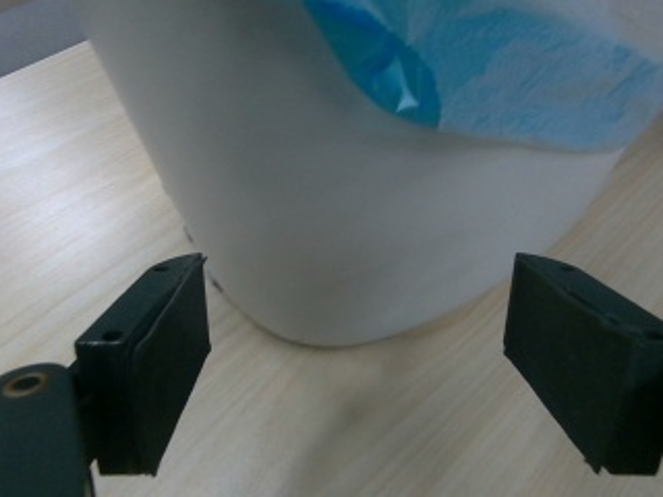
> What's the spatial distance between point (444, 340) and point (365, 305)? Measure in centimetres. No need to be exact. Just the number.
4
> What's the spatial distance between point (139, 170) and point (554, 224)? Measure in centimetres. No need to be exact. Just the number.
21
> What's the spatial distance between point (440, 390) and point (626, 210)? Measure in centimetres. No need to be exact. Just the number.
13
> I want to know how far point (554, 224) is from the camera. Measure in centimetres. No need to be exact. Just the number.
19
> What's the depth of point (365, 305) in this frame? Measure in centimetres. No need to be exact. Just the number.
16
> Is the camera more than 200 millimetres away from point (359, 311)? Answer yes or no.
no
